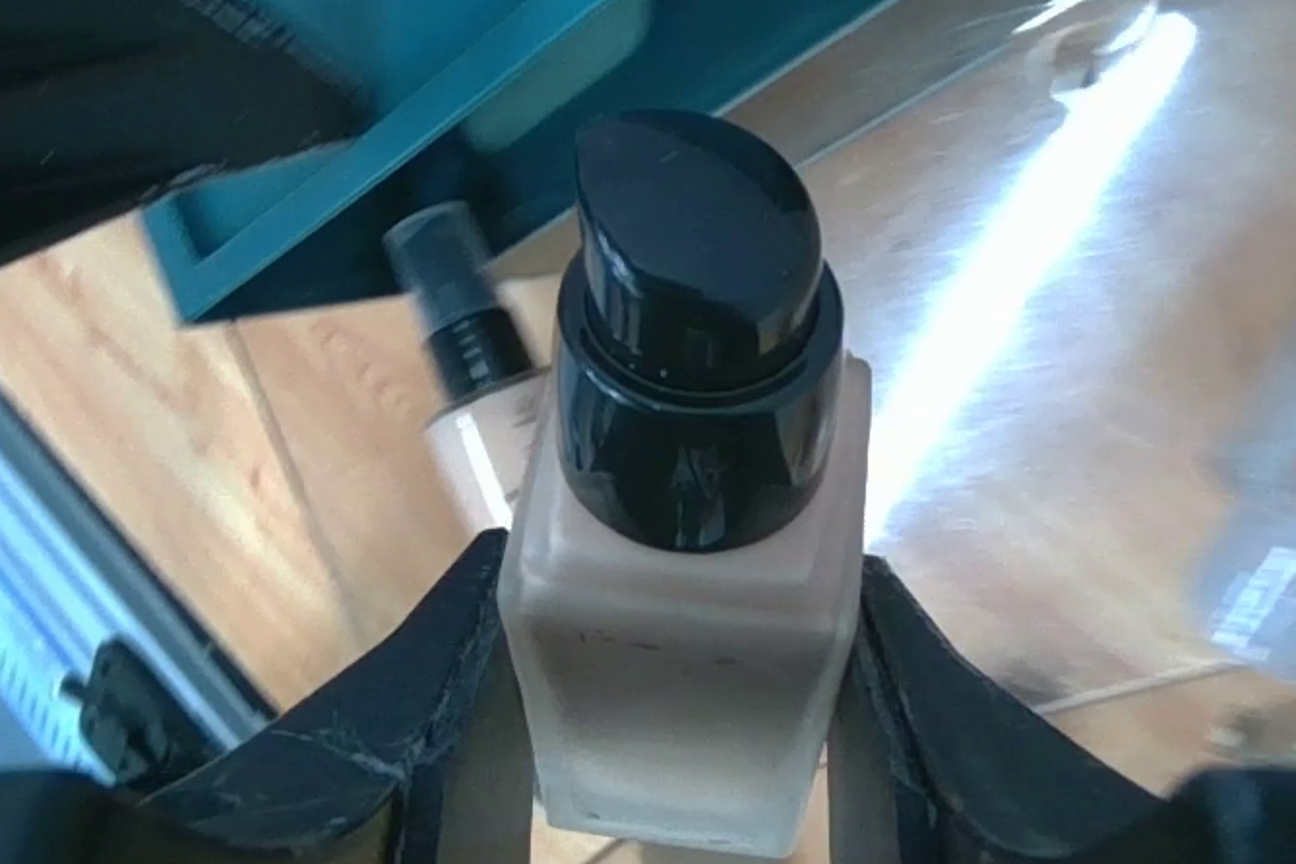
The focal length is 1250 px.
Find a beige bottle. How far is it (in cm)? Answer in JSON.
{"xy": [684, 541], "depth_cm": 10.6}
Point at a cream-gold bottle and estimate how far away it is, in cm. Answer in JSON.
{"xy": [477, 434], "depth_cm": 27.7}
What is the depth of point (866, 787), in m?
0.100
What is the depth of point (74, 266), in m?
0.579
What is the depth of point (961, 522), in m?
0.343
